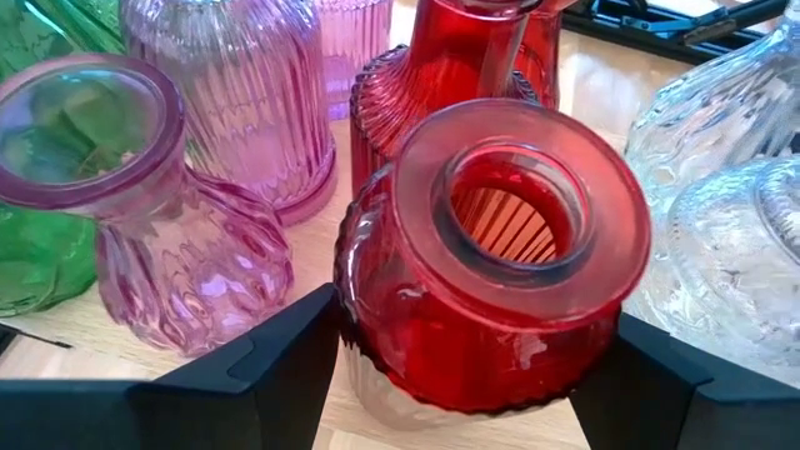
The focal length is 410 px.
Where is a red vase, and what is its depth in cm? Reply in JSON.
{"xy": [454, 300], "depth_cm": 6.2}
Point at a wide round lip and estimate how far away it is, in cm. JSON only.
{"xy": [29, 194], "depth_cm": 7.3}
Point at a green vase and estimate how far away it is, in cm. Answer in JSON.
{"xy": [51, 29], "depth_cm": 14.0}
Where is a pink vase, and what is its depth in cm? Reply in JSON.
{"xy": [195, 276], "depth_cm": 11.7}
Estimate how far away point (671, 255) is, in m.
0.15
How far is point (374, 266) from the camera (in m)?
0.08
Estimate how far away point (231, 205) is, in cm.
12.2
